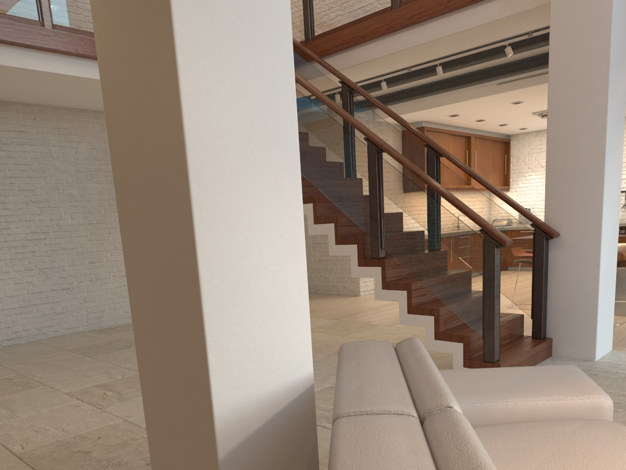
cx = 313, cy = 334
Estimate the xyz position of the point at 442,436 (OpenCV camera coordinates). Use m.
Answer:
(0.31, 0.24, 1.25)

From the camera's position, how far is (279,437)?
1.84 m

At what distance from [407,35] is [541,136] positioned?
685 centimetres

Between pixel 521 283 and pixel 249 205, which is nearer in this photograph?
pixel 249 205

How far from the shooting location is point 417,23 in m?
5.10

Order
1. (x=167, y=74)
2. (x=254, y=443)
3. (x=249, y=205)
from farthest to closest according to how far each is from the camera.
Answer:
(x=254, y=443), (x=249, y=205), (x=167, y=74)

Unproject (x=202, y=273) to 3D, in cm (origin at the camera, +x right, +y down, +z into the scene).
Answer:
(-32, -18, 155)

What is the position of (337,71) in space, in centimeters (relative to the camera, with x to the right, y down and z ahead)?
(26, -274, 556)

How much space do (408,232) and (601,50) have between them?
1898 millimetres

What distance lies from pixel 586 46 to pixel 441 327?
235 centimetres

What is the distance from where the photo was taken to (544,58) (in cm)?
634

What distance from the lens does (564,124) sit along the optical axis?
13.8ft

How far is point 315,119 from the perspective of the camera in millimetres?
4718

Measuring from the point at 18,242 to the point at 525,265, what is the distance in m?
5.77

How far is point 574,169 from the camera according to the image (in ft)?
13.8

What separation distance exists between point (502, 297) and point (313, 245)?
3359 millimetres

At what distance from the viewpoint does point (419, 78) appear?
6.51 meters

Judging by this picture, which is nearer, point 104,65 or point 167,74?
point 167,74

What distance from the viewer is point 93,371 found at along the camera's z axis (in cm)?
506

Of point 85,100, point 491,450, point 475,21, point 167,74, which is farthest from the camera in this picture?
point 85,100

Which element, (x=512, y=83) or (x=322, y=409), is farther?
(x=512, y=83)

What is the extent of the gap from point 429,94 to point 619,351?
4.60 metres

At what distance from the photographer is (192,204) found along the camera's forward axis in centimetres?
151
